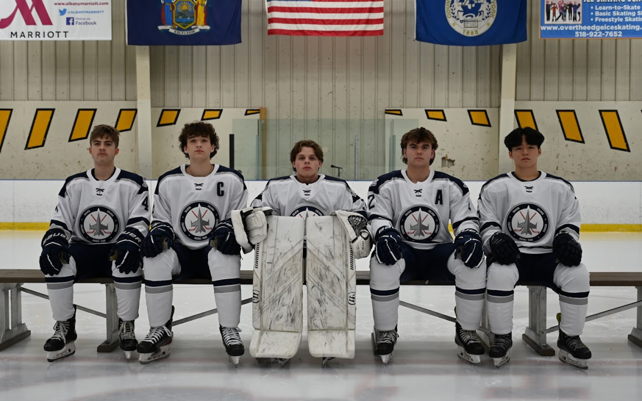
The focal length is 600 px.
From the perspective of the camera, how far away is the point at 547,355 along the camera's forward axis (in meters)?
2.83

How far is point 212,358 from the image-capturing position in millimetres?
2793

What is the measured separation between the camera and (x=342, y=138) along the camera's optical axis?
30.9ft

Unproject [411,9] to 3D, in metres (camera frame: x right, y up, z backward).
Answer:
(1.60, 3.40, -10.59)

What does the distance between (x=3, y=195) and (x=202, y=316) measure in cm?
679

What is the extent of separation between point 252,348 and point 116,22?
9.70m

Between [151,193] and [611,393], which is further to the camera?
[151,193]

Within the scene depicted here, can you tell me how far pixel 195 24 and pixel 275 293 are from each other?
7.48 m

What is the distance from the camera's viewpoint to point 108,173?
3.04 m

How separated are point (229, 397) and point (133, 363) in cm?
65

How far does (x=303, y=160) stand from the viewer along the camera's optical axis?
2.99m

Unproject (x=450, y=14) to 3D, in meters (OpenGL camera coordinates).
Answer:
(1.99, 2.87, -9.20)

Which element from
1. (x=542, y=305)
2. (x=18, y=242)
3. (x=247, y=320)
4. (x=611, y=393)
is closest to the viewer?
(x=611, y=393)

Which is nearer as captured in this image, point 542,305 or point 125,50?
point 542,305

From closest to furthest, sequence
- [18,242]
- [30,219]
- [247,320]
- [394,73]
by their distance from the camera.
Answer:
1. [247,320]
2. [18,242]
3. [30,219]
4. [394,73]

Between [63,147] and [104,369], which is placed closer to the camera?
[104,369]

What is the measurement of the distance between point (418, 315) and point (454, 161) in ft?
24.5

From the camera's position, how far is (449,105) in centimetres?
1073

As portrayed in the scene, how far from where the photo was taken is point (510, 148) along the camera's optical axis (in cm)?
299

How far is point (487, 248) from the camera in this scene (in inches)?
109

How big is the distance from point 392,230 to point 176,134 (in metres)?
8.70

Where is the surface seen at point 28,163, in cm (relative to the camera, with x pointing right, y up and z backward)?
(-536, 69, -1096)

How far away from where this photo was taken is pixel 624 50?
10562 millimetres
